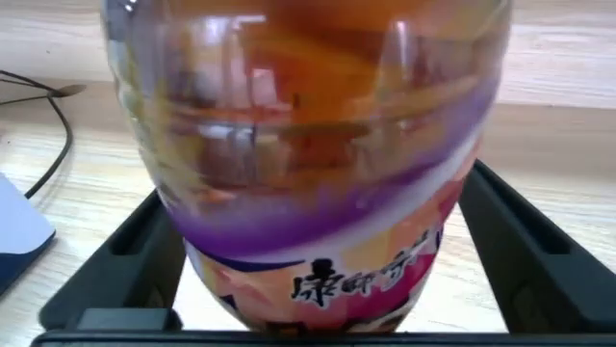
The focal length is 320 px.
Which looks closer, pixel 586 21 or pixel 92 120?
pixel 586 21

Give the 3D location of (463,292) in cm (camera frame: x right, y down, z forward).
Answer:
(9.0, 6.8, 18.0)

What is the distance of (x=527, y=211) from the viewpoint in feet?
0.282

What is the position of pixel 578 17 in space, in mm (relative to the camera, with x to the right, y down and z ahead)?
(240, -138, 276)

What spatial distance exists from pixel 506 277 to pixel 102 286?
0.330 ft

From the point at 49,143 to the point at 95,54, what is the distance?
0.171 m

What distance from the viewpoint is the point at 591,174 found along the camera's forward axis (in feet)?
0.806

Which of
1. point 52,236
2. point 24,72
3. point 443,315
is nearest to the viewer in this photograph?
point 443,315

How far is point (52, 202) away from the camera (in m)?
0.276

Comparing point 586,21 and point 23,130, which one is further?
point 23,130

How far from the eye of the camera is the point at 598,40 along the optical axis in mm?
283

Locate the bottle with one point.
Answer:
[308, 145]

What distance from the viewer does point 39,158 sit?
0.328 meters

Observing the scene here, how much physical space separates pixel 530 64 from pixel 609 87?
3.08 inches

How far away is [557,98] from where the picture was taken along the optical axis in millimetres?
323

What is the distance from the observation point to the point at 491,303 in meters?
0.175

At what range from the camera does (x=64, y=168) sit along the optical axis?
315 mm

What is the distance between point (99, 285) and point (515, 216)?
0.344 ft
